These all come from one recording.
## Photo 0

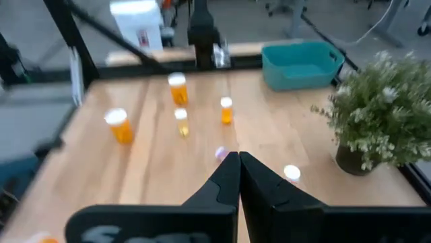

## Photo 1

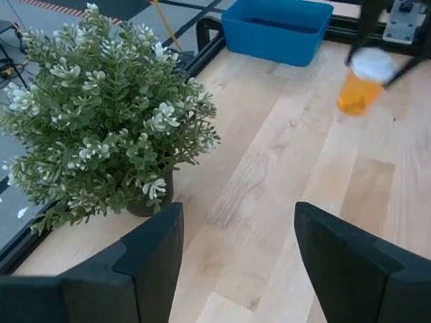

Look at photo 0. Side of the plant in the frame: right.
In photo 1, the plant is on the left.
